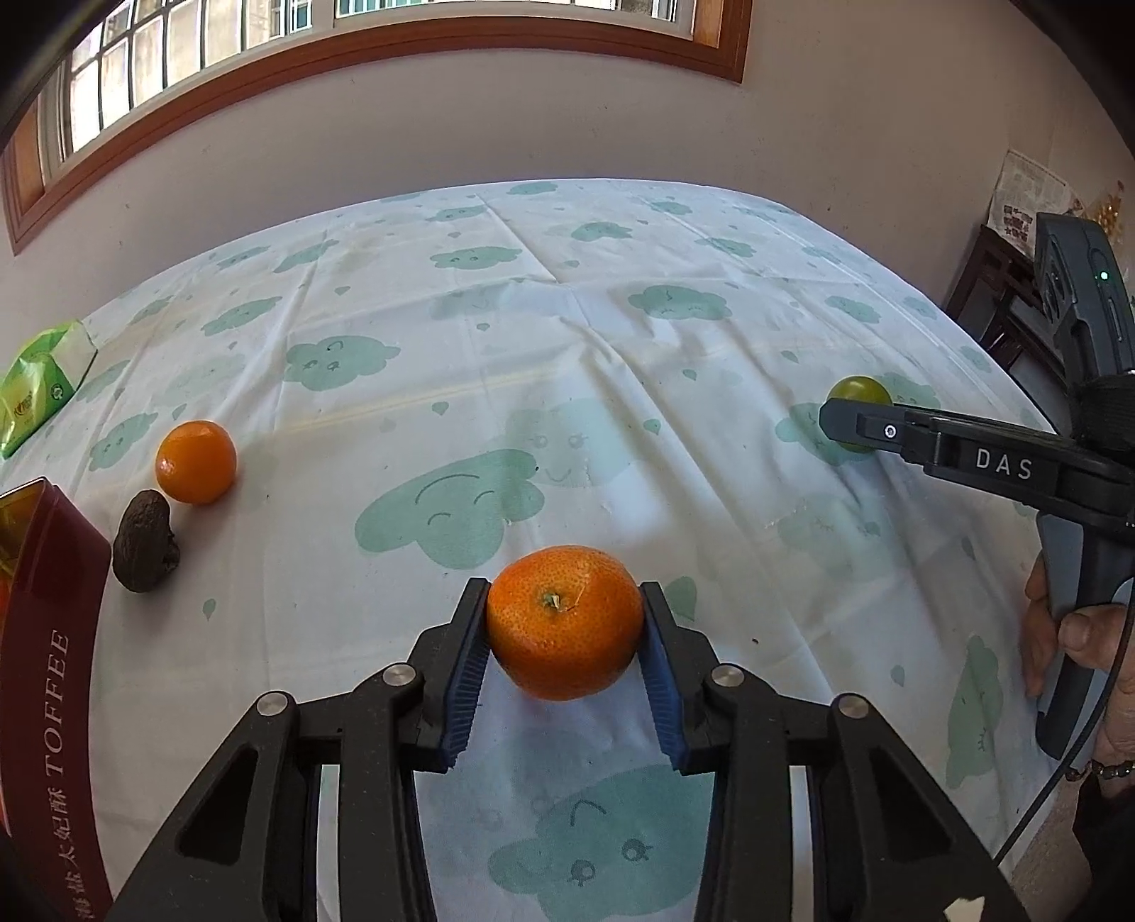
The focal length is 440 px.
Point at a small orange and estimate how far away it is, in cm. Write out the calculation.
Pixel: (565, 609)
Opposite edges: (488, 633), (642, 611)
Apparent span = sqrt((642 - 488)**2 + (633 - 611)**2) = 156 px
Physical span ~ 3.6 cm
Depth = focal length * physical span / apparent span = 440 * 3.6 / 156 = 10.2 cm
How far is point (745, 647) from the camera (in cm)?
12.1
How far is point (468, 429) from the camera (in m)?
0.173
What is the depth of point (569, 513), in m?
0.150
